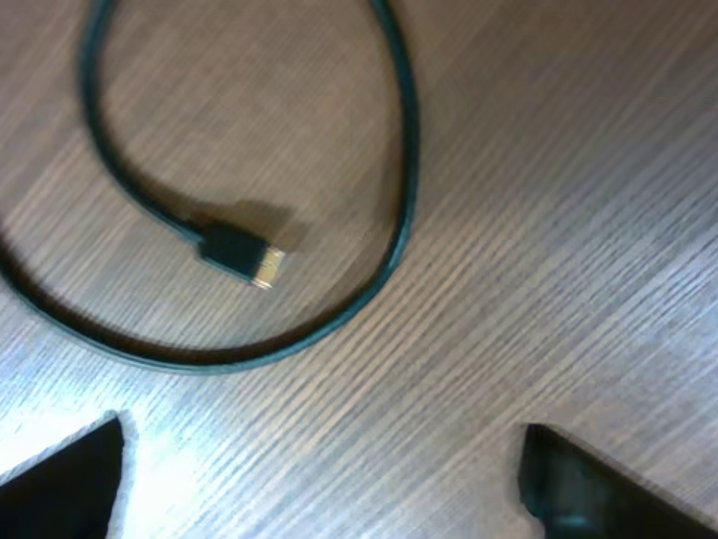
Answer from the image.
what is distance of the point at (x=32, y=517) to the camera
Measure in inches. approx. 2.4 in
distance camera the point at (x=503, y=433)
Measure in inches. approx. 6.9 in
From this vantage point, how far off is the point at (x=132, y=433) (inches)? approx. 6.9 in
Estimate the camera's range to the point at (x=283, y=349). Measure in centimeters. approx. 17.1 cm
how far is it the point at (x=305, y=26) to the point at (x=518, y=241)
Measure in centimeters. approx. 9.9 cm
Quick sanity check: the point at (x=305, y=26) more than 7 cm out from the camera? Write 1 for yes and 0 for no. 1
